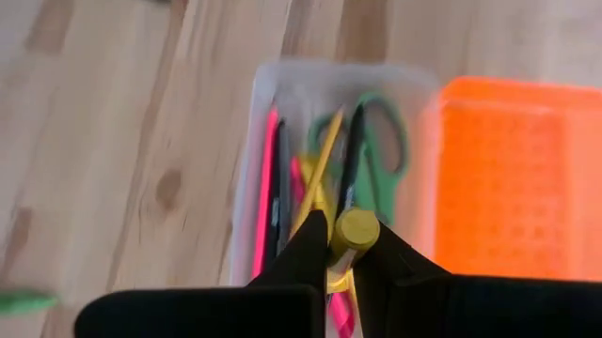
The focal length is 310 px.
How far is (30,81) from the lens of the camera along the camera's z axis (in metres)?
0.25

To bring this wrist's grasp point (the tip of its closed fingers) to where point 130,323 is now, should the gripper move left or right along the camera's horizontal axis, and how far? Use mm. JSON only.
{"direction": "left", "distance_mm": 31}

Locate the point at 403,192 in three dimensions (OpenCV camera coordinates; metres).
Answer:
(0.073, 0.017, 0.232)

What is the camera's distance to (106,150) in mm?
242

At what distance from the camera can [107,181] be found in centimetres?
23.9

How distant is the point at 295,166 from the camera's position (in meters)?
0.23

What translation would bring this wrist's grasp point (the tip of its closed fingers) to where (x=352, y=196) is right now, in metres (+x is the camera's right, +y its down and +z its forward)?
(0.022, 0.001, 0.114)

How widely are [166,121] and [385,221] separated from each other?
0.19 metres

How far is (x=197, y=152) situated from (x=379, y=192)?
0.15 metres

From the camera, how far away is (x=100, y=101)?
0.812 feet

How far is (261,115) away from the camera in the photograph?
0.790 feet

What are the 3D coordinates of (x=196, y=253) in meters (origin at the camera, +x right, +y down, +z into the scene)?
(-0.086, 0.065, 0.233)

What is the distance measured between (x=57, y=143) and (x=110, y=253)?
9.9 cm

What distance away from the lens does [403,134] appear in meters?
0.24

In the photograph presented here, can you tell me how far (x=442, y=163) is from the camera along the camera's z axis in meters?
0.24

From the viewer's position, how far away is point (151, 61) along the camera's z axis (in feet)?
0.83

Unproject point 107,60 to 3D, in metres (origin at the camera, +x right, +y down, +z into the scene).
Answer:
(-0.168, -0.092, 0.253)

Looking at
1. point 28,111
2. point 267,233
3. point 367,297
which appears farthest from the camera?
point 28,111

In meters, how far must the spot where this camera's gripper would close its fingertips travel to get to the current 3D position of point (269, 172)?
0.13

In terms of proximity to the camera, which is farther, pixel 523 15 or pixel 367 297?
pixel 523 15

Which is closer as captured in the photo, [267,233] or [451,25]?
[267,233]

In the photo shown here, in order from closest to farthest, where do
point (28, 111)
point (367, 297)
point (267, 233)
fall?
1. point (367, 297)
2. point (267, 233)
3. point (28, 111)

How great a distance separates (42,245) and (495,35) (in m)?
0.41

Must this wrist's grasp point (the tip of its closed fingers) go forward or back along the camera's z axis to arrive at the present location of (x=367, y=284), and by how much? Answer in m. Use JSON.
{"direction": "back", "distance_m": 0.037}

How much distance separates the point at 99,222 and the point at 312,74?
201mm

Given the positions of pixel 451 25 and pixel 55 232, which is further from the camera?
pixel 451 25

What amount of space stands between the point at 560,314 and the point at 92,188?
28.4 cm
